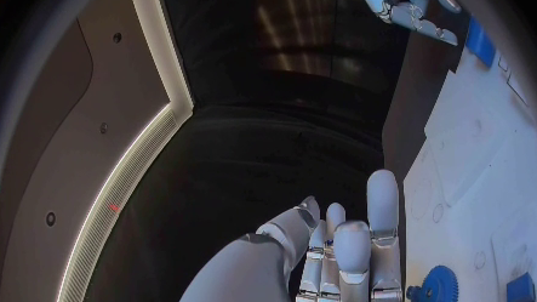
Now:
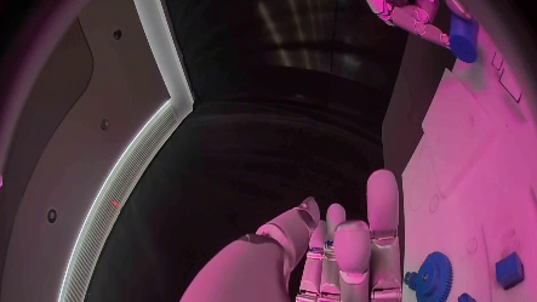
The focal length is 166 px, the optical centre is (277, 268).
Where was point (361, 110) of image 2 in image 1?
[361, 115]
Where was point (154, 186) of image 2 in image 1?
[153, 190]
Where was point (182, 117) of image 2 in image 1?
[181, 121]
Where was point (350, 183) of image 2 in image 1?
[350, 189]
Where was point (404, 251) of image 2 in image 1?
[405, 260]
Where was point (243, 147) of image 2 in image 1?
[241, 152]
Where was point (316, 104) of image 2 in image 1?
[316, 109]
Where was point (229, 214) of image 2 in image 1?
[227, 220]
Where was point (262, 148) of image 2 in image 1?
[261, 153]
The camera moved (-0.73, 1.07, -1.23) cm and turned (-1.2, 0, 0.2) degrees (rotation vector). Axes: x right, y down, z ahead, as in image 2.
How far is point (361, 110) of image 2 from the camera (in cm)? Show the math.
Same point in image 1: (361, 115)
Lens distortion: too large to triangulate
Depth ≈ 83.9 cm
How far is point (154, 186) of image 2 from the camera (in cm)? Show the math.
Same point in image 1: (153, 190)
Lens distortion: too large to triangulate
Depth ≈ 88.1 cm
